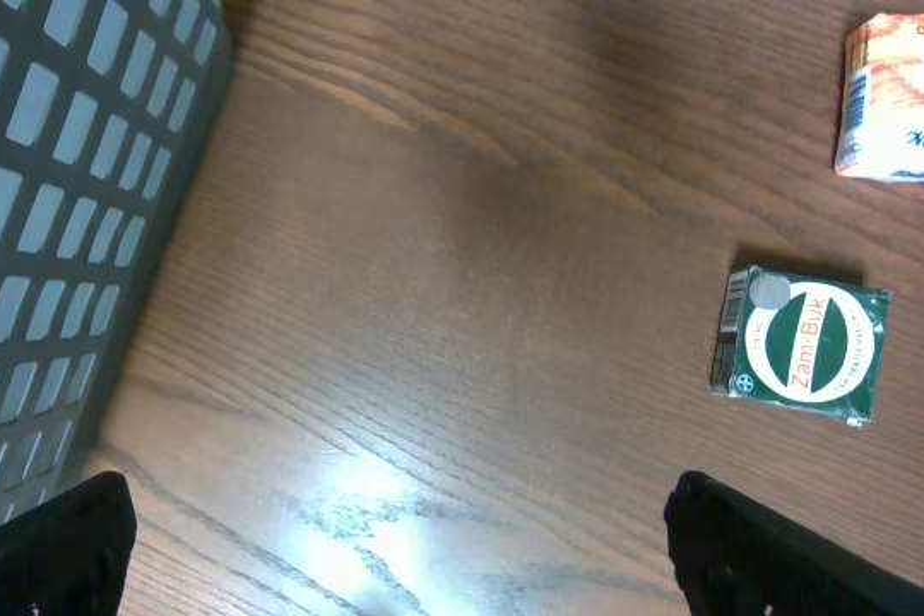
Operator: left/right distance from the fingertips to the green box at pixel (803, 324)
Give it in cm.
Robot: Right 19.2 cm
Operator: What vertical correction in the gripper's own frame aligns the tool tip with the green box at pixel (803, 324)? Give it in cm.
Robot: Down 4.7 cm
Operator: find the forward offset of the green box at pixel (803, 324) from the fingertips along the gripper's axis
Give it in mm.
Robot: About 158 mm
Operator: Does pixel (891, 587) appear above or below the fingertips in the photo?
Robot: Below
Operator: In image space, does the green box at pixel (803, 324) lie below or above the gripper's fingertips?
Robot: Above
